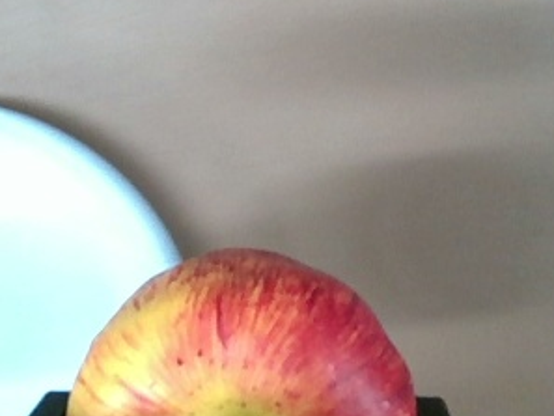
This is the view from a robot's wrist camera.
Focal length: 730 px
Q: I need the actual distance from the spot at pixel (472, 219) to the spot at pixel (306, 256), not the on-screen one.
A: 73 mm
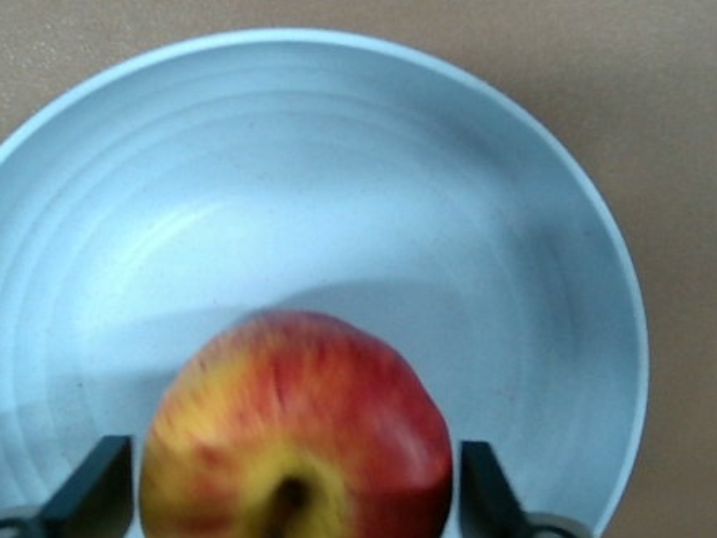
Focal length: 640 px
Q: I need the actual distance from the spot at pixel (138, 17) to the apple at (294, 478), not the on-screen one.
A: 125 mm
